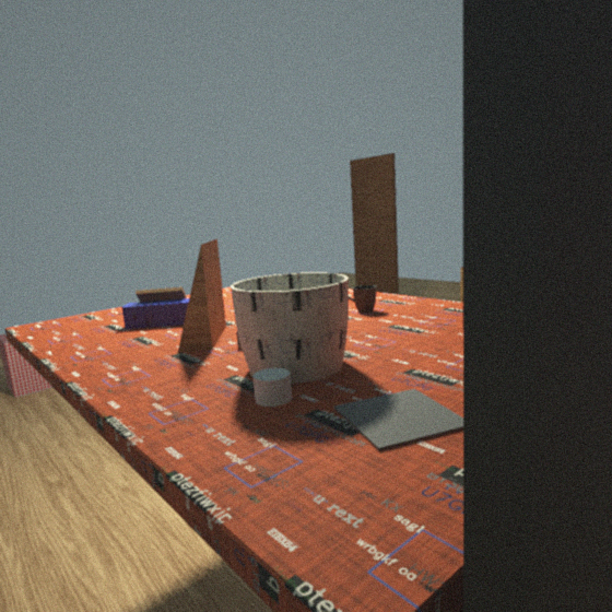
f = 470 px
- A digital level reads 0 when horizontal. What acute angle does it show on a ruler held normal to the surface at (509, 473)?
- 0 deg
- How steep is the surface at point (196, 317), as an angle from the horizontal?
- 90 deg
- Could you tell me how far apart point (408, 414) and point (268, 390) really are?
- 144 mm
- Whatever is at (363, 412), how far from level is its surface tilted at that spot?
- 0 deg
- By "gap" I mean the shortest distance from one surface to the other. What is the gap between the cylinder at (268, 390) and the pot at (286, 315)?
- 19 mm
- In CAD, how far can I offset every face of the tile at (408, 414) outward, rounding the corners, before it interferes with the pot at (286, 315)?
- 82 mm
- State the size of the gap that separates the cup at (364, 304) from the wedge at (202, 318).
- 242 mm
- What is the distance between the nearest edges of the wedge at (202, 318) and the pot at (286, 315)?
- 94 mm
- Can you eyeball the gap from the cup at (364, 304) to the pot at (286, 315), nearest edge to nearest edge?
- 231 mm
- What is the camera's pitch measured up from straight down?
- 78 deg
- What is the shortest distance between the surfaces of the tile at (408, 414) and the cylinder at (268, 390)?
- 53 mm
